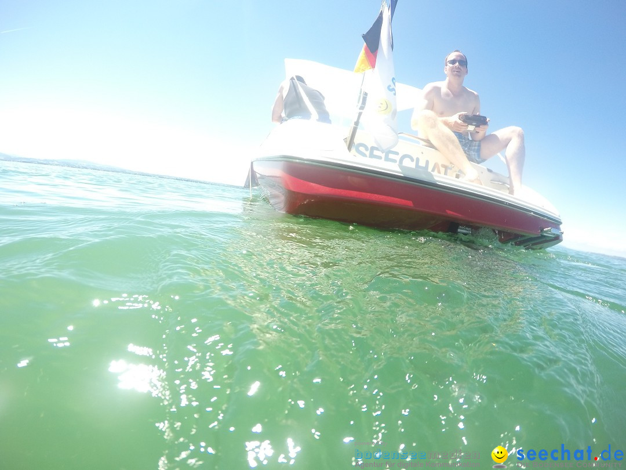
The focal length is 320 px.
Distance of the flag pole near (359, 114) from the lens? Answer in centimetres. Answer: Looks like 221.6 centimetres.
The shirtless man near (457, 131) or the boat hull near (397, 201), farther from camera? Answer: I think the shirtless man.
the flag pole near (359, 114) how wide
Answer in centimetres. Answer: Roughly 2.8 centimetres.
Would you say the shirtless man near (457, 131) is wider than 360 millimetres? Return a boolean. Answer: true
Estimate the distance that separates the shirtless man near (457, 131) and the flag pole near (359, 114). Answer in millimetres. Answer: About 969 millimetres, straight-line.
